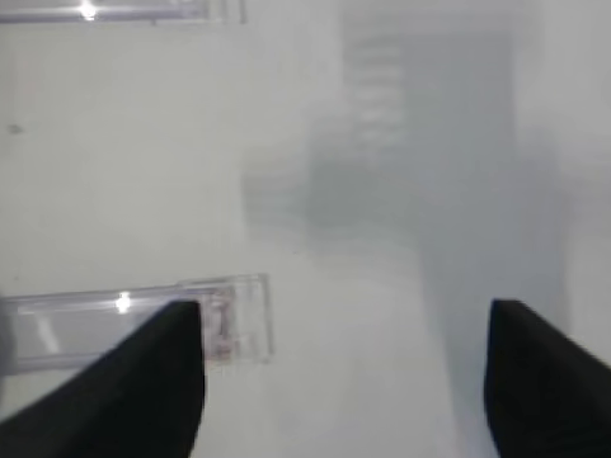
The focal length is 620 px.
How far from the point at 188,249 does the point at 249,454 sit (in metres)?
0.10

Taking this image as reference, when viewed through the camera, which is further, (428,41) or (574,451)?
(428,41)

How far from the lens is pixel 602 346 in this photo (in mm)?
292

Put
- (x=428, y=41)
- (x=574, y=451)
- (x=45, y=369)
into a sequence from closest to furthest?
(x=574, y=451) < (x=428, y=41) < (x=45, y=369)

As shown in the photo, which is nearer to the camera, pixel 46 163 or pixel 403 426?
pixel 46 163

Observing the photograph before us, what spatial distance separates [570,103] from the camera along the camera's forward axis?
0.880ft

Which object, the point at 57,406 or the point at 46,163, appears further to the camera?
the point at 46,163

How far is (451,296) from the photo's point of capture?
284 mm

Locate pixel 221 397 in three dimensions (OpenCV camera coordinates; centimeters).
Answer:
(-3.8, 7.7, 29.0)

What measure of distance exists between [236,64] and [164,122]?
3.9 centimetres

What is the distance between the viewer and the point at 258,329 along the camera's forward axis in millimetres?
284

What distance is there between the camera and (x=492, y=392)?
0.12 m

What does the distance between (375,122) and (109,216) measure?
12.0 centimetres

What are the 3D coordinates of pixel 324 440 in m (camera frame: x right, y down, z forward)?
(0.009, 0.100, 0.297)

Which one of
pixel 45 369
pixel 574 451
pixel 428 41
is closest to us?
pixel 574 451

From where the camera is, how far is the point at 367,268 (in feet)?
0.92

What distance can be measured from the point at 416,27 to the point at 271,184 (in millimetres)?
91

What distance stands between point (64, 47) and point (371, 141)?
130 millimetres

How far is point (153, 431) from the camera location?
0.318 ft

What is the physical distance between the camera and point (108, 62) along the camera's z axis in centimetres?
25.8

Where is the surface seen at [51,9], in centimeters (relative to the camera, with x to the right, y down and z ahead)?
(-10.0, -8.7, 25.2)

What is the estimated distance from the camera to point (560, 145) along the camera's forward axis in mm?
272

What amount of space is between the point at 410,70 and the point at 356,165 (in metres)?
0.05
